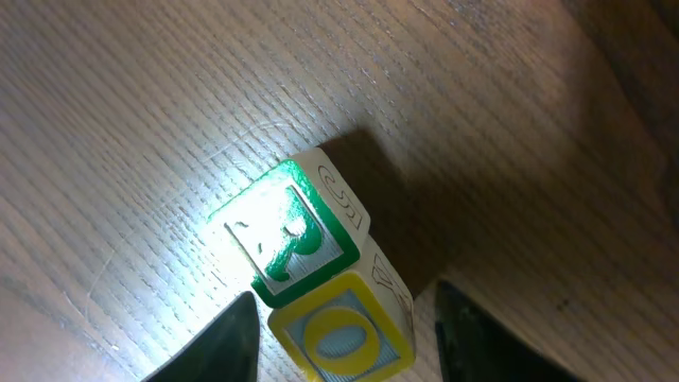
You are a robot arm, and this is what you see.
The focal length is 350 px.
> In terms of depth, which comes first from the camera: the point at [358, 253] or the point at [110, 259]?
The point at [358, 253]
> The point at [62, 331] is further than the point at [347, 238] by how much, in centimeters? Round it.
6cm
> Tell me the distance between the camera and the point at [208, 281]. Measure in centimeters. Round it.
13cm
